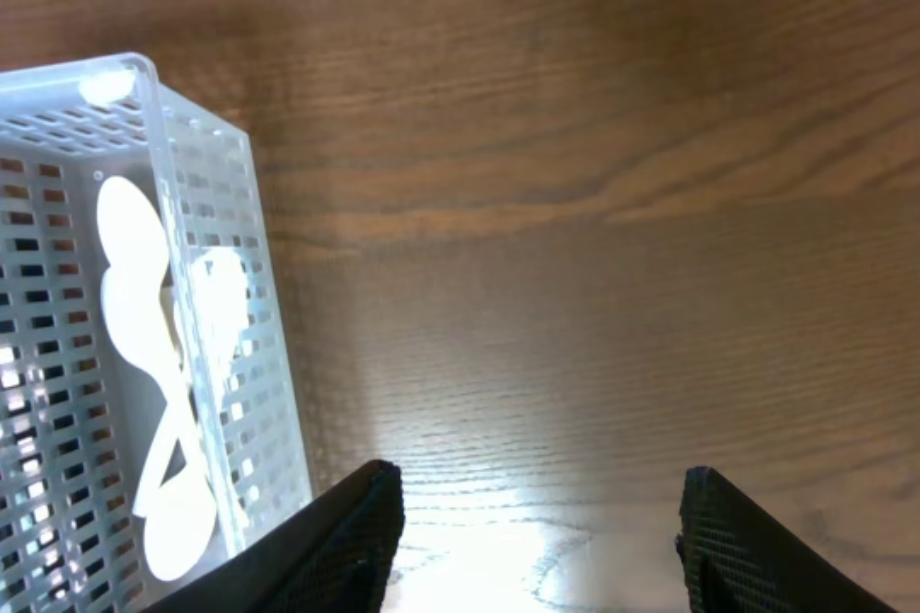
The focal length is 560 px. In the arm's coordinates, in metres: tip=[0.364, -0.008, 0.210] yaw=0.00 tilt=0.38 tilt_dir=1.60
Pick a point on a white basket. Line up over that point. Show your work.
White basket: pixel (94, 125)
Going straight down, the gripper lands at: (545, 346)
Offset right in the image ≈ -0.221 m
Offset up in the image ≈ 0.112 m
Image right, in the arm's axes = (cos(yaw), sin(yaw)) = (cos(0.00), sin(0.00)) = (1.000, 0.000)
Image up, in the arm's axes = (-sin(yaw), cos(yaw)) = (0.000, 1.000)
Move = offset right · image right + offset up · image up = -0.221 · (1.000, 0.000) + 0.112 · (0.000, 1.000) = (-0.221, 0.112) m
Goal = tip + move = (0.364, -0.008) + (-0.221, 0.112) = (0.143, 0.104) m
Distance to move = √((-0.221)² + 0.112²) = 0.248 m
Lined up before the move (within 0.02 m)? 0.248 ≥ 0.02, so no
